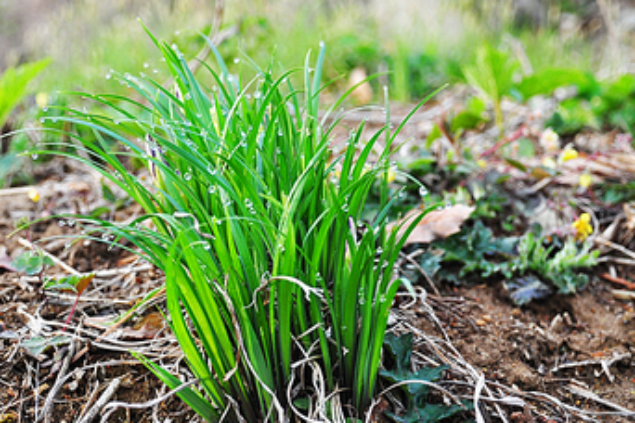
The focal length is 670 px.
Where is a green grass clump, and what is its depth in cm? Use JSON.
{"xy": [253, 236], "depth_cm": 30.3}
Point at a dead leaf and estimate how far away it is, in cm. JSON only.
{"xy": [439, 223], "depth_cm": 44.5}
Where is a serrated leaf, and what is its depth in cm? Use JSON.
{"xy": [426, 418], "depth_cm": 31.4}
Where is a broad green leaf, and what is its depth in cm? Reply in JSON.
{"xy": [4, 99], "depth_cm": 58.0}
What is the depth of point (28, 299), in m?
0.40
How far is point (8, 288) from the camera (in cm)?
40.4
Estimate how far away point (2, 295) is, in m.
0.40
